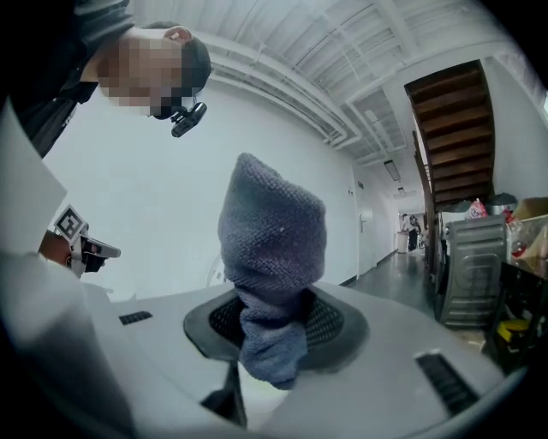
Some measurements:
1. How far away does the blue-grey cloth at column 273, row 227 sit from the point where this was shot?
It's about 6.6 centimeters away.
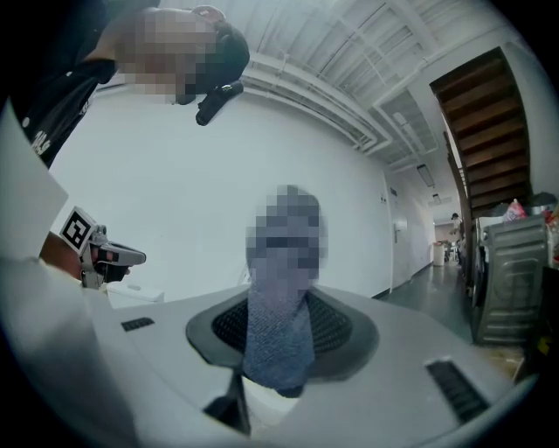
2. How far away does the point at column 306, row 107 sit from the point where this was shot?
It's about 114.4 centimeters away.
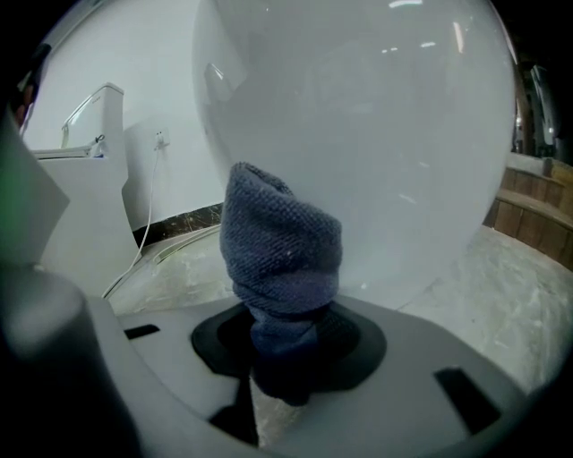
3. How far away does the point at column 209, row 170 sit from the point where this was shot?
It's about 48.1 centimeters away.
